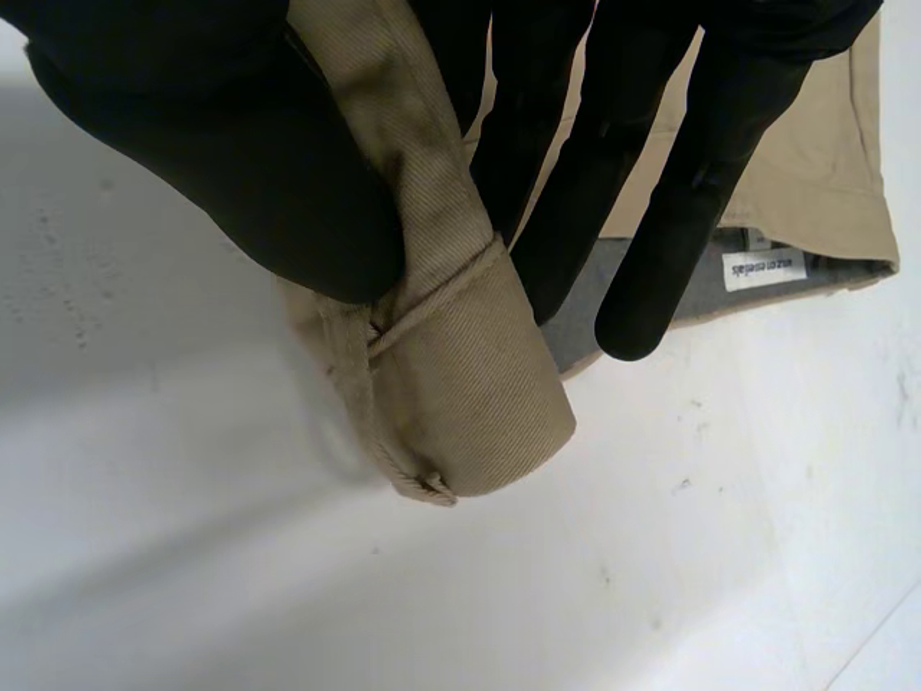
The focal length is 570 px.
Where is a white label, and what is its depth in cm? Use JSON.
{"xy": [760, 268], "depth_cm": 27.5}
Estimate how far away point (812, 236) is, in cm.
28.8
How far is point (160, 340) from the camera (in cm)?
14.3
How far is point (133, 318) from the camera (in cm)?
14.0
